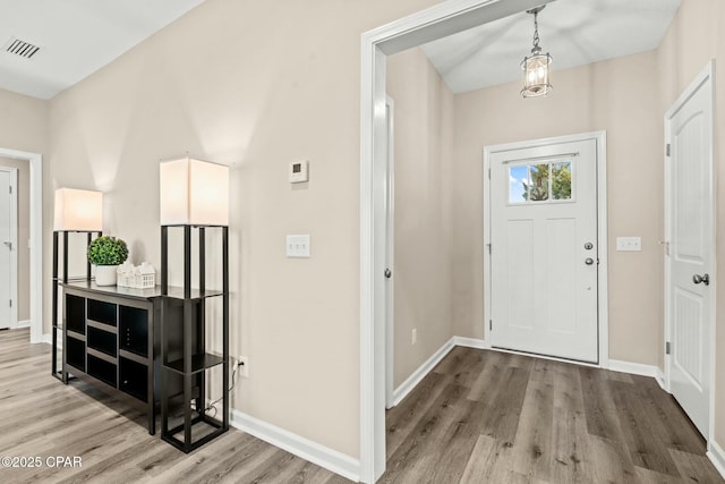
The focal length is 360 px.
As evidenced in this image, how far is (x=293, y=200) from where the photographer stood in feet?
6.46

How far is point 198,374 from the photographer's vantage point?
2.24 meters

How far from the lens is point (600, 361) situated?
10.5 feet

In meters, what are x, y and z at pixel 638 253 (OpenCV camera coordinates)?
(2.33, 0.10, 3.05)

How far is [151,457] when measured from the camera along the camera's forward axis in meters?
1.86

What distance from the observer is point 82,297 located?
8.92 feet

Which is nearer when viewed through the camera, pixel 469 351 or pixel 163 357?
pixel 163 357

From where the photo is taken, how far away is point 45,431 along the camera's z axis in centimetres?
210

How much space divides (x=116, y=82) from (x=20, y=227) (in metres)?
2.89

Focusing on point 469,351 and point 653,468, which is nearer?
point 653,468

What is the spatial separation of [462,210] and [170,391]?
10.1 feet

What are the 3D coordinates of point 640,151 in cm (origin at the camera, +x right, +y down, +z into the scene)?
(233, -76, 303)

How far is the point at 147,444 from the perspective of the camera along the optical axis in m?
1.97

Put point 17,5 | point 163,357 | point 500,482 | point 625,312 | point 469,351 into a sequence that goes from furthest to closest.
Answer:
point 469,351
point 625,312
point 17,5
point 163,357
point 500,482

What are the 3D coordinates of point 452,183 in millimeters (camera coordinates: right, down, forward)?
(974, -637, 3906)

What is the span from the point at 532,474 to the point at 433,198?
220cm

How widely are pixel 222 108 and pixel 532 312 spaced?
321 cm

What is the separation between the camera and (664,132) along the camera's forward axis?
2.81 m

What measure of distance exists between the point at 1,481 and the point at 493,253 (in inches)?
149

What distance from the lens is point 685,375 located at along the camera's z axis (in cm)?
234

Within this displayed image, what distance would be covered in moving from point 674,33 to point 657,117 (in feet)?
2.06

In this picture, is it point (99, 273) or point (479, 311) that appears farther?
point (479, 311)

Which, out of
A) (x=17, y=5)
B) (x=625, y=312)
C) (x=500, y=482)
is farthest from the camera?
(x=625, y=312)
